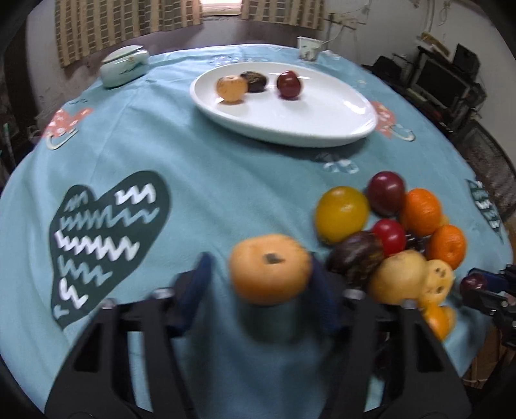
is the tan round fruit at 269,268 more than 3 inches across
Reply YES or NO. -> NO.
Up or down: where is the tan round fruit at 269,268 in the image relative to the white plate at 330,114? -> down
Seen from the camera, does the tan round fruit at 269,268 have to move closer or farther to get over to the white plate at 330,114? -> farther
